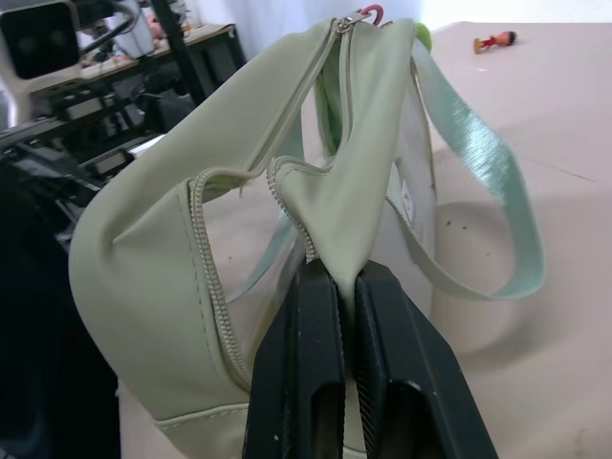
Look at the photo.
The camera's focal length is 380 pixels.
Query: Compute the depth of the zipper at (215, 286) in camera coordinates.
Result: 0.096m.
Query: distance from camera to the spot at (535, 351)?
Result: 0.192m.
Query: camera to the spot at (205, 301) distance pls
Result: 0.094m.
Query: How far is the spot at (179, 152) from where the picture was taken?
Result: 0.111m.
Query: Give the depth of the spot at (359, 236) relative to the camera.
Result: 0.089m.
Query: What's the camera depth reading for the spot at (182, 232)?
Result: 0.098m.
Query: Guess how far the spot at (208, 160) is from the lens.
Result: 0.115m.
